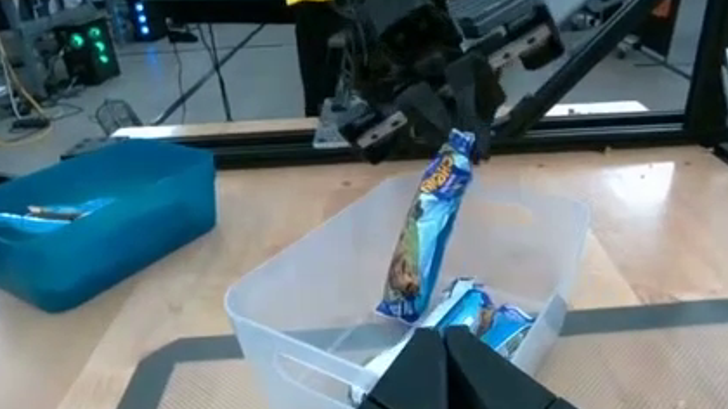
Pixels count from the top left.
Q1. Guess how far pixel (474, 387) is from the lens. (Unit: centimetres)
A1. Approx. 7.8 cm.

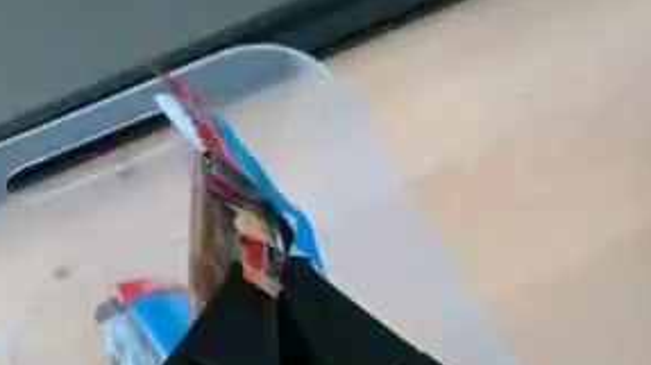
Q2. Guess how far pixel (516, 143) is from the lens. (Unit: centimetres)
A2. Approx. 29.4 cm.

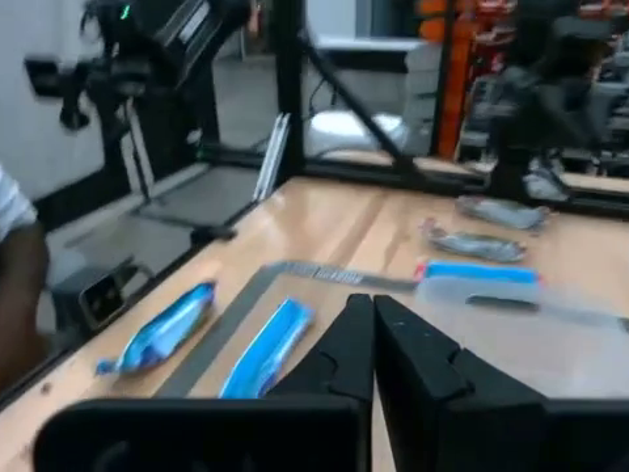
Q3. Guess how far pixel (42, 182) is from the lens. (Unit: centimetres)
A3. Approx. 215.2 cm.

